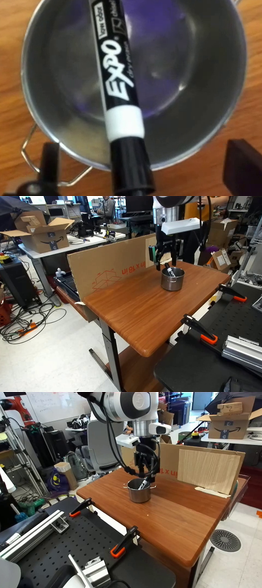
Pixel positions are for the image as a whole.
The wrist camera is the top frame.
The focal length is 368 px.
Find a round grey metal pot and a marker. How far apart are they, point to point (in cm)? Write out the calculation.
Round grey metal pot: at (215, 56), depth ≈ 19.4 cm
Marker: at (118, 70), depth ≈ 17.5 cm
Offset in the image plane ≈ 5.4 cm
Depth offset = 19.4 - 17.5 = 1.9 cm
Distance = √(offset in the image plane² + depth offset²) = √(5.4² + 1.9²) = 5.7 cm
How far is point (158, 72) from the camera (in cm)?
22.5
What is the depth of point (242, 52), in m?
0.17
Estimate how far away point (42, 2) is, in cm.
15.5
